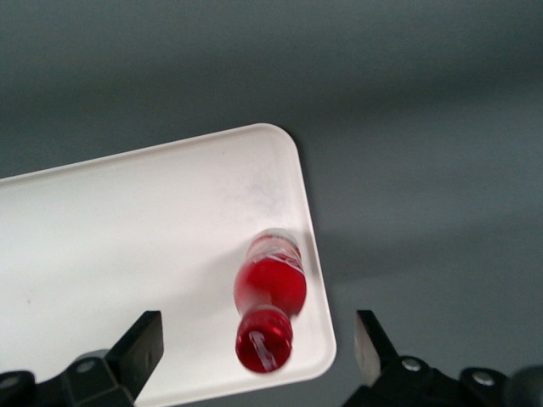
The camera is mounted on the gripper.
tray in view ... Y
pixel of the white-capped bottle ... Not in the image
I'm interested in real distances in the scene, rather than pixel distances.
distance between point (493, 253) and point (500, 148) ... 10.9 cm
point (127, 72) → point (95, 58) length ... 3.4 cm
